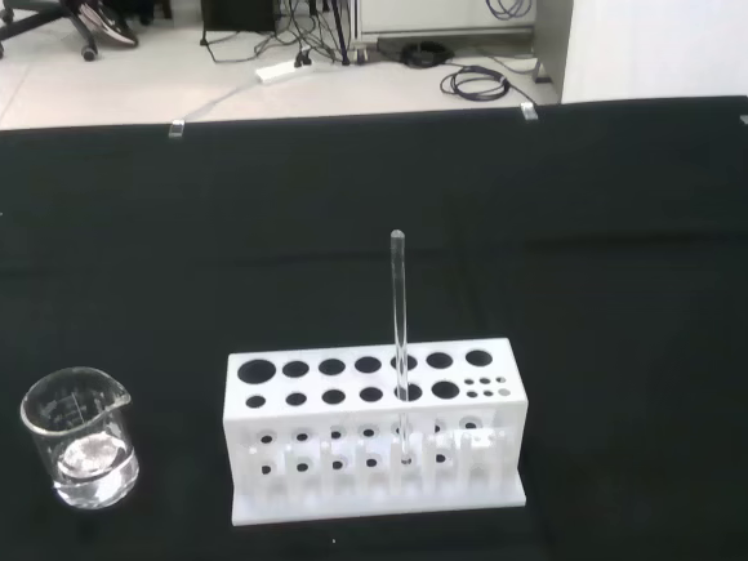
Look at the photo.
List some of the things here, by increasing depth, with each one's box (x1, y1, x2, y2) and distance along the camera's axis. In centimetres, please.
1. glass stirring rod: [391, 230, 411, 464]; 48.2 cm
2. white test tube rack: [223, 339, 527, 525]; 60.2 cm
3. glass beaker: [21, 368, 139, 509]; 62.2 cm
4. black coiled cable: [440, 64, 535, 103]; 282.1 cm
5. white power strip: [255, 61, 313, 85]; 286.8 cm

